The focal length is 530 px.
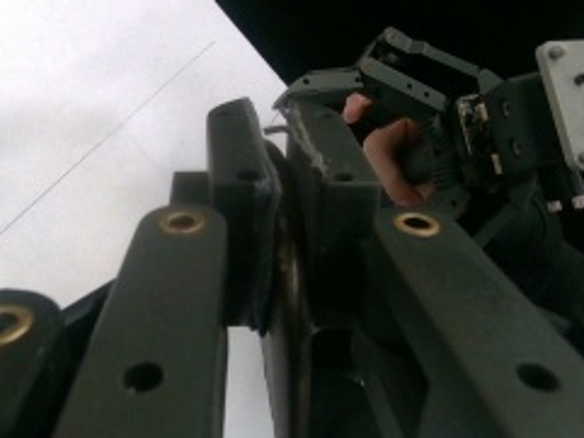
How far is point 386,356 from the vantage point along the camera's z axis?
0.269ft

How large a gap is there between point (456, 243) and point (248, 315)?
0.122 feet

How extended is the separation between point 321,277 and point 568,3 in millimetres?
1274

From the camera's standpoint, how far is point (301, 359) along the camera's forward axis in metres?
0.091

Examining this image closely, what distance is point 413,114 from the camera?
268 mm

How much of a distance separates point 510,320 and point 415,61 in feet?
0.750

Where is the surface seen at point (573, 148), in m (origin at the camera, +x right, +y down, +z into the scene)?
(0.119, -0.030, 0.237)

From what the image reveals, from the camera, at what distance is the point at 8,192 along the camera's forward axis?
0.252 metres

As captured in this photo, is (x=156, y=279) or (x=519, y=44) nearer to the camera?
(x=156, y=279)

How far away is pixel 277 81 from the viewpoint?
543mm

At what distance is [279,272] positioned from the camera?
0.092 m

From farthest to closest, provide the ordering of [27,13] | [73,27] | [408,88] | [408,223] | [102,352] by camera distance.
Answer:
[73,27] > [27,13] > [408,88] > [408,223] > [102,352]

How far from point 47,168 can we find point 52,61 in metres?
0.080

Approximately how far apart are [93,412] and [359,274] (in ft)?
0.165

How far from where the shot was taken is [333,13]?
3.778 ft

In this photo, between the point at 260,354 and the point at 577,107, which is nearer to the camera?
the point at 577,107

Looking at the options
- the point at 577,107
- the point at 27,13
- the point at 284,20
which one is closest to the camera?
the point at 577,107

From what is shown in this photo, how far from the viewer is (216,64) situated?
18.30 inches

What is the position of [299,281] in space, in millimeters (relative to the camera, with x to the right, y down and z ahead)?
(1, 11, 90)

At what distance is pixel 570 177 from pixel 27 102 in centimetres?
28.3

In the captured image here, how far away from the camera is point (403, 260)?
0.075 m

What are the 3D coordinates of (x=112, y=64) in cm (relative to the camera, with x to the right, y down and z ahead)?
(-12.6, -10.9, 35.4)

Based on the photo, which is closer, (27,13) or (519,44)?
(27,13)
